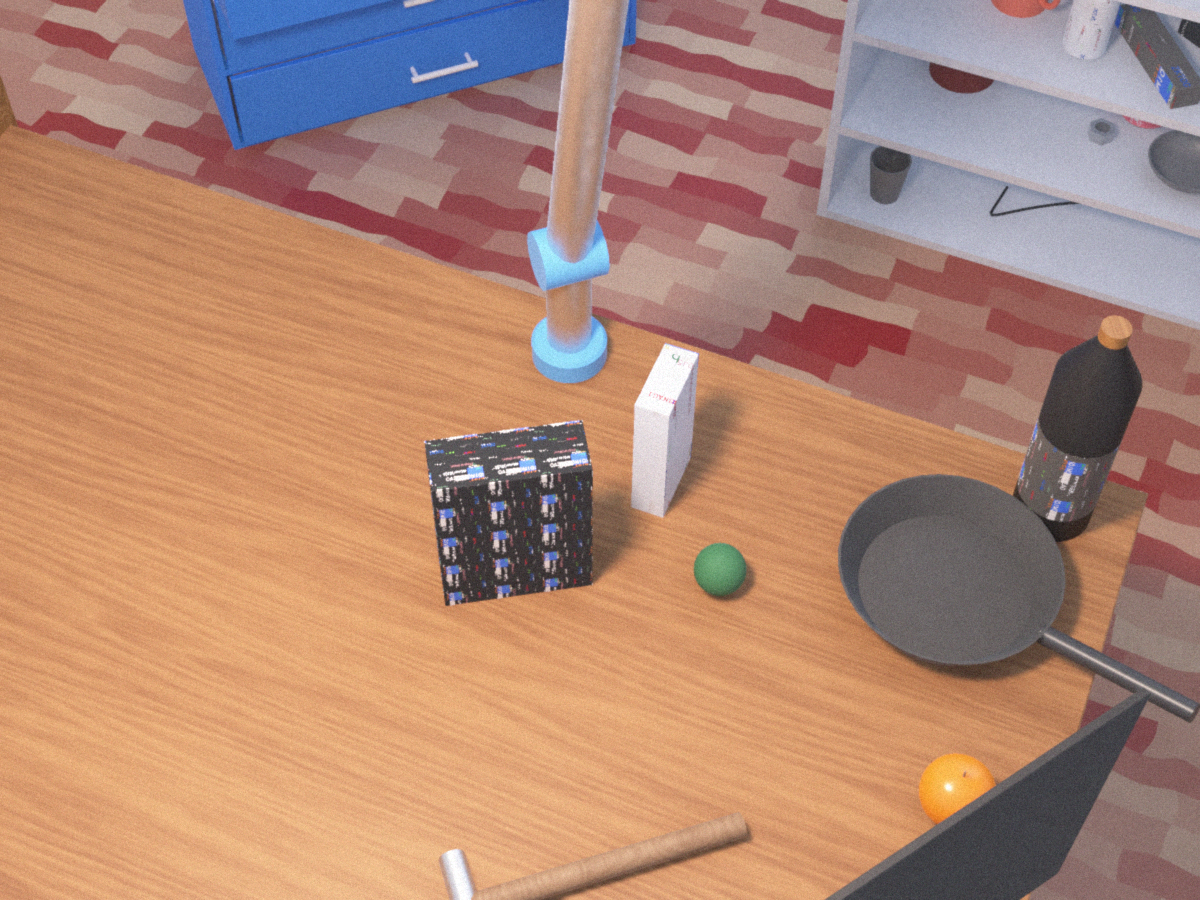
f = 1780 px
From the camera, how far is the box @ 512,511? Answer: 1.79 m
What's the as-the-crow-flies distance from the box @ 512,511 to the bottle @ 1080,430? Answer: 0.58 m
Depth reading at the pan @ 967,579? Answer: 1.93 m
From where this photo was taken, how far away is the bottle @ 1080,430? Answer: 1.80 m
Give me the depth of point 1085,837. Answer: 2.41 m
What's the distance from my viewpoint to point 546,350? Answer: 2.08 m
